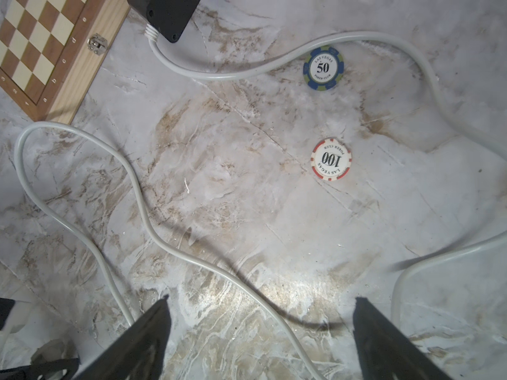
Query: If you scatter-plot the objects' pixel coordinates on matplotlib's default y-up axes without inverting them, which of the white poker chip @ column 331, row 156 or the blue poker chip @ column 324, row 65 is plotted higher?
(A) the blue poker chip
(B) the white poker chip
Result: B
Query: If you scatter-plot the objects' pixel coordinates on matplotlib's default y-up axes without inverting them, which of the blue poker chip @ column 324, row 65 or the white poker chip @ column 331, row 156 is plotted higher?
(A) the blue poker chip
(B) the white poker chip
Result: B
